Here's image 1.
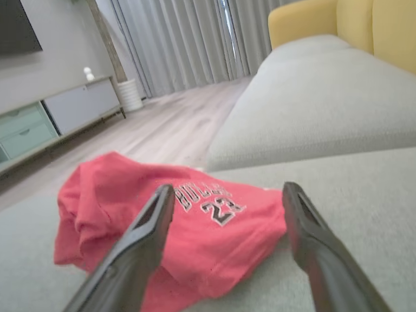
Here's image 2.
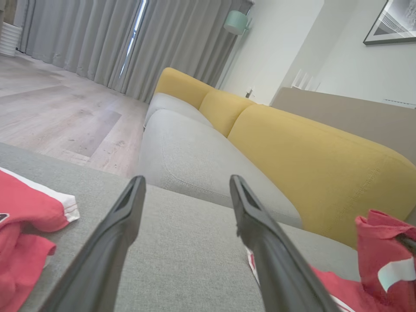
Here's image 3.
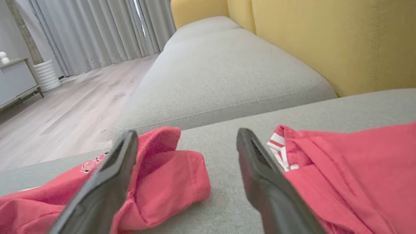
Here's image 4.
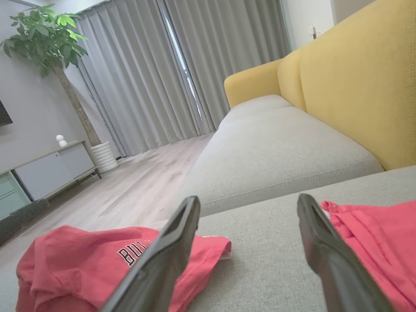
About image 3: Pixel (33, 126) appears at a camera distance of 1.82 m.
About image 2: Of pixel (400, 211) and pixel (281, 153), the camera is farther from pixel (281, 153).
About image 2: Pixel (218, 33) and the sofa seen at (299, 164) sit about 3.08 m from each other.
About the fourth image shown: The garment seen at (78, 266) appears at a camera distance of 0.24 m.
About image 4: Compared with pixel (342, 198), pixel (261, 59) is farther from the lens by 3.03 m.
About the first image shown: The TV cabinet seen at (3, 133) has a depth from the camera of 1.92 m.
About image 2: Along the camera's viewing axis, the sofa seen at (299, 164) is 0.96 m out.
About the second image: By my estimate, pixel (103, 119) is 1.75 m from the camera.
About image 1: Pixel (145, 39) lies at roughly 3.73 m from the camera.
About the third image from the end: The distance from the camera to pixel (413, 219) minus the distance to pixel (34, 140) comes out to -0.21 m.
